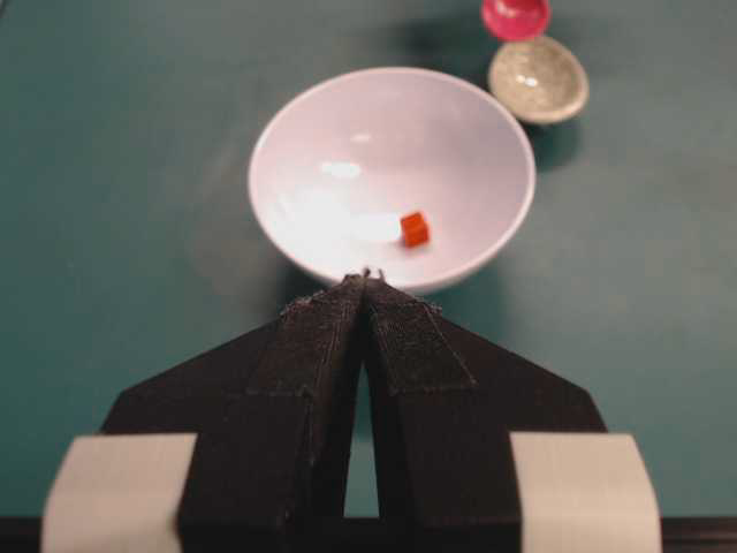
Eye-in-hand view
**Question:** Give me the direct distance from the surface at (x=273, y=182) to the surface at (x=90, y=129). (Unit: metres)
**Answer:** about 0.182 meters

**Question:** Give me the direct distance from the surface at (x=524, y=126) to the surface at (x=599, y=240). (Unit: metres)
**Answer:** about 0.104 meters

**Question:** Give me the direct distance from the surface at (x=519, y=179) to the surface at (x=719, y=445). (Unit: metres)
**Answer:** about 0.156 meters

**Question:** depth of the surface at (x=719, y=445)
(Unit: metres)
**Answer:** about 0.337 meters

